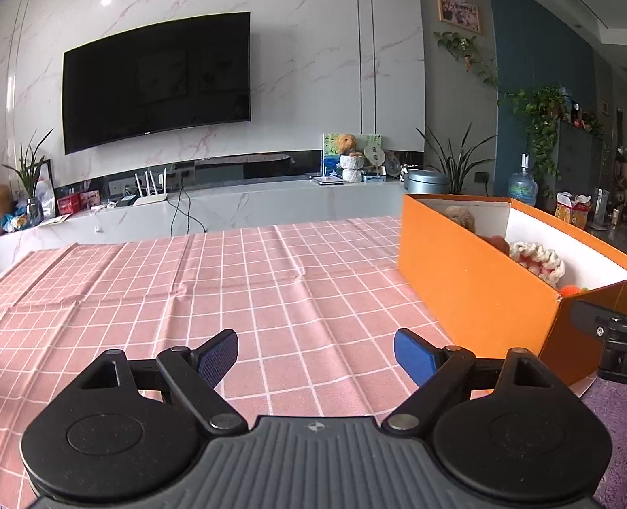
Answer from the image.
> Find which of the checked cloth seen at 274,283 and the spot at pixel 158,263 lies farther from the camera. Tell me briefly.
The spot at pixel 158,263.
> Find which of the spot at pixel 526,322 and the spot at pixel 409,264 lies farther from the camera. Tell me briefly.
The spot at pixel 409,264.
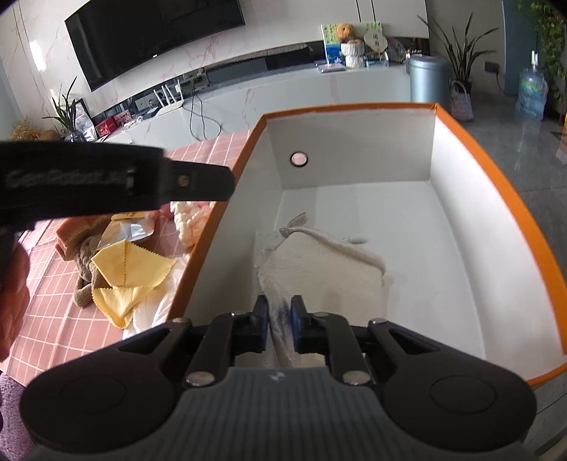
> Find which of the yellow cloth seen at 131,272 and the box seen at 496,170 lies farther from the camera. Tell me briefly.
The yellow cloth.
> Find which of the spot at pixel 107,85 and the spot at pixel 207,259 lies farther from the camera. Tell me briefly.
The spot at pixel 107,85.
